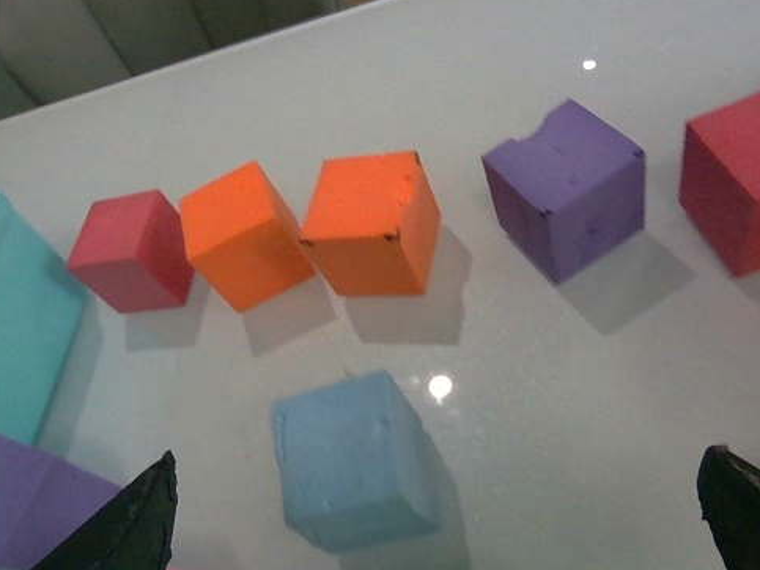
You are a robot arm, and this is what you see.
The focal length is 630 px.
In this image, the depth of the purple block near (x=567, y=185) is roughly 31.1 cm.
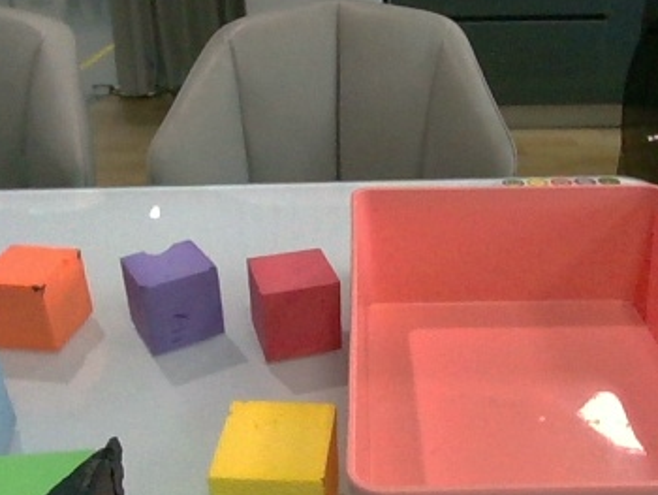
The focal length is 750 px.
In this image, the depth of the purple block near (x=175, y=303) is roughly 56.8 cm.
